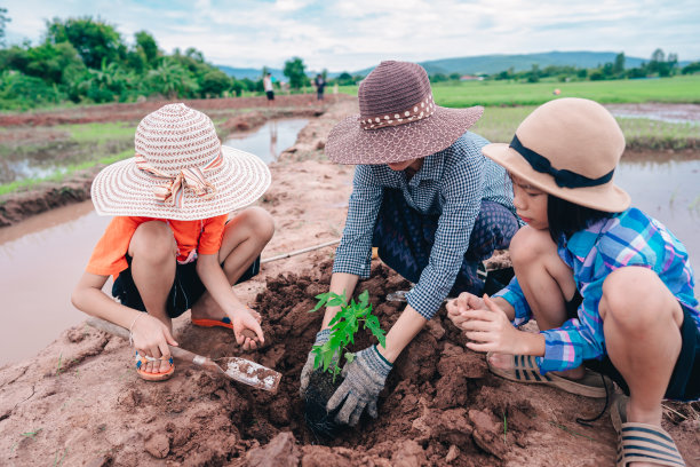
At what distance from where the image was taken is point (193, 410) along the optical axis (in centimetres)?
174

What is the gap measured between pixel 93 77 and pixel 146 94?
9.70ft

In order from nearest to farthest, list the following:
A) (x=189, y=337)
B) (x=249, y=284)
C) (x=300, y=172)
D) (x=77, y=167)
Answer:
1. (x=189, y=337)
2. (x=249, y=284)
3. (x=300, y=172)
4. (x=77, y=167)

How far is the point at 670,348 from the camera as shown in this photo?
1.28 metres

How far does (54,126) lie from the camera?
48.7 feet

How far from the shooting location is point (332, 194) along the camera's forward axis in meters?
4.84

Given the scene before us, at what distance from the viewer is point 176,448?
1536 millimetres

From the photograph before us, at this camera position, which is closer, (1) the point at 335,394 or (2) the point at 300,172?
(1) the point at 335,394

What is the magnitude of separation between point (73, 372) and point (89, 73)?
27.2 metres

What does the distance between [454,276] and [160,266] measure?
4.39ft

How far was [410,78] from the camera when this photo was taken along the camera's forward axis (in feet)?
5.36

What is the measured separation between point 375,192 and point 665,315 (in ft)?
4.02

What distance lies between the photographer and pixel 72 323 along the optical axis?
9.30 feet

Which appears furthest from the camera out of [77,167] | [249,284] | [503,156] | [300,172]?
[77,167]

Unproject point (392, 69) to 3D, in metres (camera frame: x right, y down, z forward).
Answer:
(0.17, -0.66, 1.65)

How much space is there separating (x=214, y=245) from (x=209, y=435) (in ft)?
3.00

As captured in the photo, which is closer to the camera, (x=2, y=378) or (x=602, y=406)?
(x=602, y=406)

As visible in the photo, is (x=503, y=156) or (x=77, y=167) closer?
(x=503, y=156)

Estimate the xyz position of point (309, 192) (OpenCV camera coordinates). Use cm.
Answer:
(-47, -47, 478)

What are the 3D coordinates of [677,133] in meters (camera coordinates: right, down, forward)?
(5.39, -1.65, 6.76)

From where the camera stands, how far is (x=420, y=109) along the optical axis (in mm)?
1689

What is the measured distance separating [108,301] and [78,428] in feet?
1.68

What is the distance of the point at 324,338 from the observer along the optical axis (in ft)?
5.89
